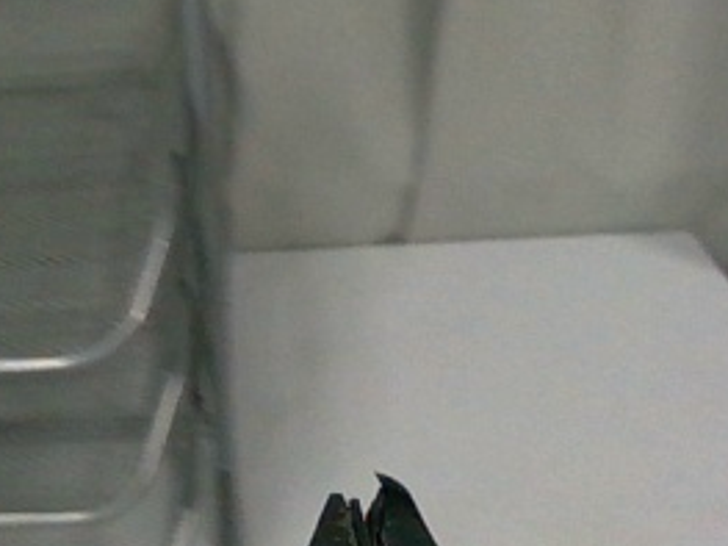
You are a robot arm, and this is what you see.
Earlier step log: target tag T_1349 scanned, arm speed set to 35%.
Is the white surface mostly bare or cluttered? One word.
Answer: Bare
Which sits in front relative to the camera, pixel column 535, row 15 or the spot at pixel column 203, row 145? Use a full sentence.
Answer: Between the spot at pixel column 203, row 145 and pixel column 535, row 15, the nearer to the camera turns out to be the spot at pixel column 203, row 145.
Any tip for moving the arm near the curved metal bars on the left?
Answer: Go slowly and avoid snagging the bars.
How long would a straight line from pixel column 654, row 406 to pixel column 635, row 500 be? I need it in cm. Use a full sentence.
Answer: Measured in 3D, the distance from pixel column 654, row 406 to pixel column 635, row 500 is 7.6 centimetres.
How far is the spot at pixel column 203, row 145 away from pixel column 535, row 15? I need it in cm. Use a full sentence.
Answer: The estimated distance from pixel column 535, row 15 to the spot at pixel column 203, row 145 is 26.6 centimetres.
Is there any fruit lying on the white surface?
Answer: No, there's no fruit on the white surface.
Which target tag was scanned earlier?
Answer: The scanned target tag was T_1349.
